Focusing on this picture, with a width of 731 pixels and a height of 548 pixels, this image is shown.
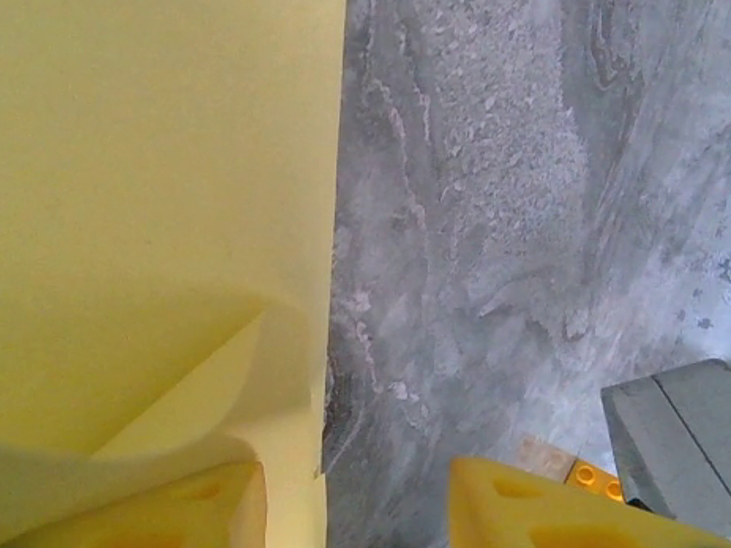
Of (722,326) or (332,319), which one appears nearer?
(332,319)

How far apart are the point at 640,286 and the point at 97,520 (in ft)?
1.020

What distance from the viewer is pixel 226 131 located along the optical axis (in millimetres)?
71

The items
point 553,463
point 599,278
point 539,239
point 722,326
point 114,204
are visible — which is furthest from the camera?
point 722,326

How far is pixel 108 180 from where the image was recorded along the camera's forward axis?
0.061 meters

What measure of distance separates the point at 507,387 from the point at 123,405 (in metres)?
0.148

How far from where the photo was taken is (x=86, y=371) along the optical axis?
0.066 metres

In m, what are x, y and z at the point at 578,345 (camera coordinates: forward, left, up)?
(0.260, -0.088, -0.029)

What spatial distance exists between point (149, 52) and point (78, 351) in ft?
0.104

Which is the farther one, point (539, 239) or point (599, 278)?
point (599, 278)

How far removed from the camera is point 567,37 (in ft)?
0.473

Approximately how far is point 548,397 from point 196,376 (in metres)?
0.194

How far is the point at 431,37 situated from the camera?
100 mm

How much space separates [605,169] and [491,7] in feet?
0.359

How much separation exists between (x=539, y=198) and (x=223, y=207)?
110mm

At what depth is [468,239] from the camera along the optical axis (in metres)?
0.136

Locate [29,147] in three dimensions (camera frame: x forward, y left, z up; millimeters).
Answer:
(54, 30, 11)

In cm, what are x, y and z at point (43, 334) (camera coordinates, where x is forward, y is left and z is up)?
(6.1, 3.2, -0.6)

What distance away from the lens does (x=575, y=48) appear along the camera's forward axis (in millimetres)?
150

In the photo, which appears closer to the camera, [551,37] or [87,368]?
[87,368]

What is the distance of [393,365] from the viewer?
0.128m

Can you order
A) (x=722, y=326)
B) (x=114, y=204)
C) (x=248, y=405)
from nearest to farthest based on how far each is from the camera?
(x=114, y=204) < (x=248, y=405) < (x=722, y=326)

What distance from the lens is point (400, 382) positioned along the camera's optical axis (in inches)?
5.27
